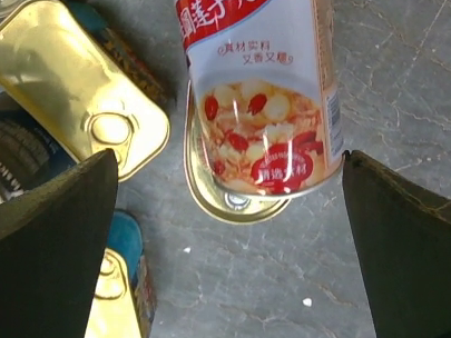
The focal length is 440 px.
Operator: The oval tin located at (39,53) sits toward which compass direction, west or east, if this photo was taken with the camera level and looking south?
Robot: east
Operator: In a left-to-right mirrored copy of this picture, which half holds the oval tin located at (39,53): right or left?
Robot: right
